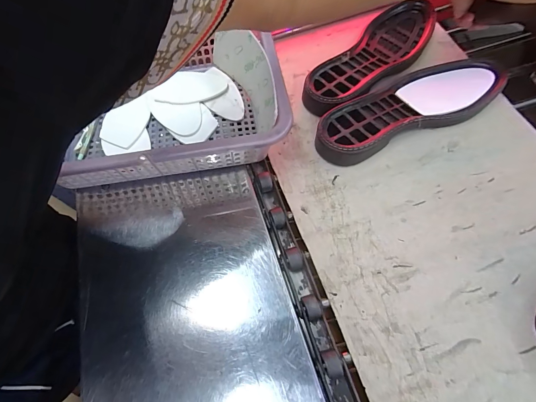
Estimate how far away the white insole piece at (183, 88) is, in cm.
45.4
